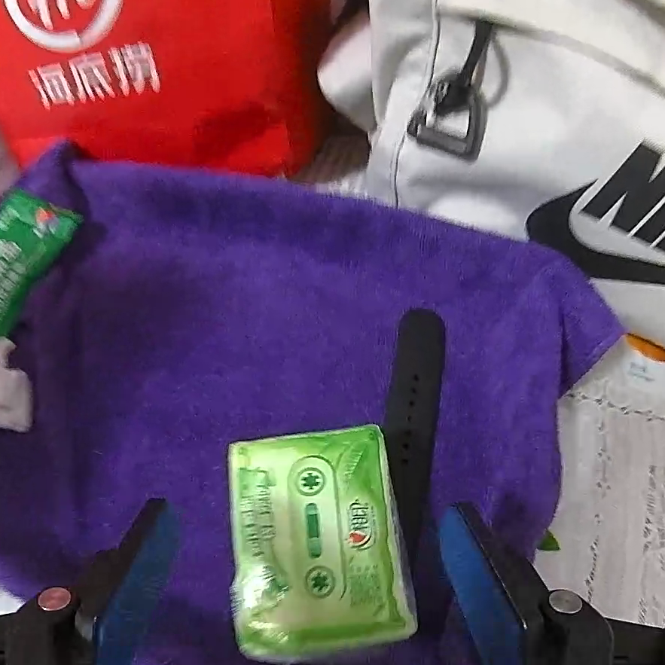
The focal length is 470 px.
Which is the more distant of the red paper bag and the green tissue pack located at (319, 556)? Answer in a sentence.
Of the red paper bag and the green tissue pack located at (319, 556), the one with the larger depth is the red paper bag.
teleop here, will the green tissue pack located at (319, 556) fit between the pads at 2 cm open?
no
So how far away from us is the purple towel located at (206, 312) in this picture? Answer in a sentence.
Measured from the camera, the purple towel located at (206, 312) is 21.9 cm away.
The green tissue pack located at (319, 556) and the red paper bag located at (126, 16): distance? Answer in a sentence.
The distance of the green tissue pack located at (319, 556) from the red paper bag located at (126, 16) is about 26.0 cm.
